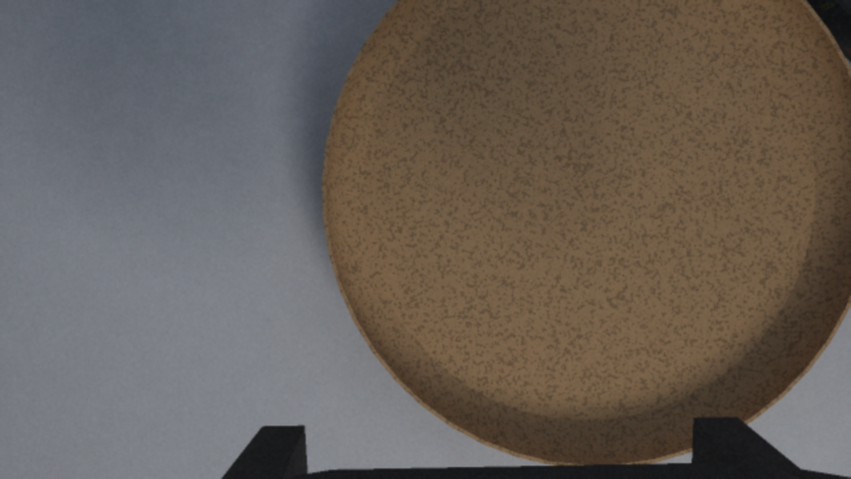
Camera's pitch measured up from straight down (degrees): 2°
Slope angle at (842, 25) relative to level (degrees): 90°
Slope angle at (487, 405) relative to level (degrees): 31°
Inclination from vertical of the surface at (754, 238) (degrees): 90°
